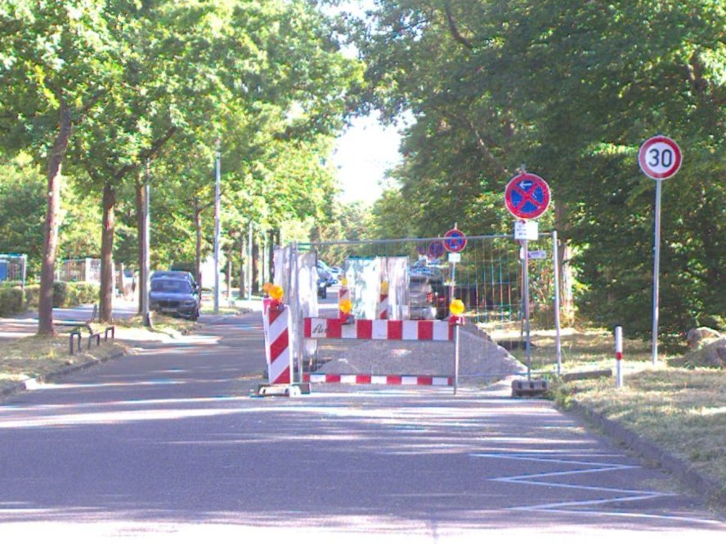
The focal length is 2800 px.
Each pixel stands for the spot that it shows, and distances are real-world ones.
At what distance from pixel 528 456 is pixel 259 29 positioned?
36798 millimetres

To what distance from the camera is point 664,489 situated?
64.9ft

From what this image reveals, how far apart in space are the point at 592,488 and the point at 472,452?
12.5 ft

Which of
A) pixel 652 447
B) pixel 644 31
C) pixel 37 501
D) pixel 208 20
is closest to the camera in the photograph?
pixel 37 501

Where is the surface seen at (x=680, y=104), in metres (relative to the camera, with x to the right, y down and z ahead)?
(5.08, -2.66, 44.80)

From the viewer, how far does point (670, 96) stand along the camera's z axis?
4546 centimetres

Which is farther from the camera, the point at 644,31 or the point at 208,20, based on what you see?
the point at 208,20

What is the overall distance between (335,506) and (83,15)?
27192 millimetres

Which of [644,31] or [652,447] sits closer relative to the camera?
[652,447]

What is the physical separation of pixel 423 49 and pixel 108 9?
3288 cm

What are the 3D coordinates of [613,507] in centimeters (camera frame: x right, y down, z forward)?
(163, 152, 1818)

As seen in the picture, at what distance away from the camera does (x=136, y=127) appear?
6359 cm

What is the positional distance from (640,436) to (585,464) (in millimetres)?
4007

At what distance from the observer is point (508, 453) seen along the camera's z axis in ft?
78.6

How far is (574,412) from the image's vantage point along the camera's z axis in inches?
1194

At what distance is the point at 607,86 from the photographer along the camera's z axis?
44483 mm

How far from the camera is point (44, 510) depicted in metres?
18.2

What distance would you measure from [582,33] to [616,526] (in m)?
28.1

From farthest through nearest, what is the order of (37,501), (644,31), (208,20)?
(208,20) > (644,31) > (37,501)

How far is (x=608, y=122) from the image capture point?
4863cm

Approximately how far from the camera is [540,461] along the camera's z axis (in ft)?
74.9

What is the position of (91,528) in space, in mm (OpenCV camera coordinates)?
(-1641, 1537, 16933)

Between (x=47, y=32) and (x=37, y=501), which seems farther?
(x=47, y=32)
